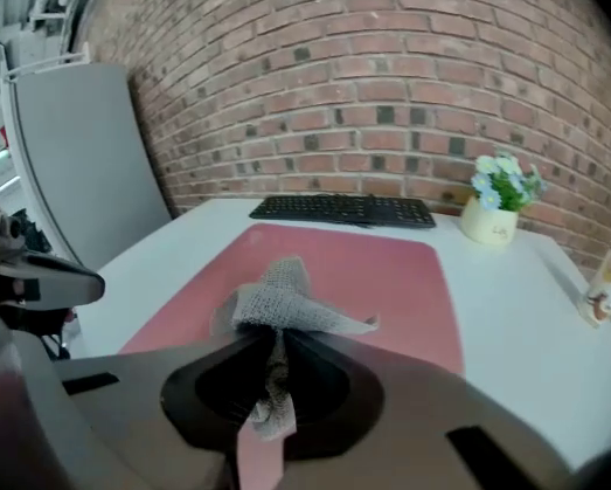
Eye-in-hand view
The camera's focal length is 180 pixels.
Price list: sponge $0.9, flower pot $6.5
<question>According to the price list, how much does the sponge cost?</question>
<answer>The sponge costs $0.9.</answer>
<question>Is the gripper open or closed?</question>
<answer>The gripper is closed on a piece of cloth.</answer>
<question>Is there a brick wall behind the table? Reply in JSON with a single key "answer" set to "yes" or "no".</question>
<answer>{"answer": "yes"}</answer>
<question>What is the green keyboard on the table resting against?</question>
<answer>The keyboard is black, not green.</answer>
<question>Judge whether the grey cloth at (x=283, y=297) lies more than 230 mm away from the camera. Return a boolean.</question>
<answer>False</answer>
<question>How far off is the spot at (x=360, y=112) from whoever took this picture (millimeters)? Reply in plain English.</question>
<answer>Judging by eye, the spot at (x=360, y=112) is 357 mm from the camera.</answer>
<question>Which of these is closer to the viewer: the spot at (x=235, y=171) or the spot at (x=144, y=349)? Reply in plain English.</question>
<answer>Of the spot at (x=235, y=171) and the spot at (x=144, y=349), the shallower in depth is the spot at (x=144, y=349).</answer>
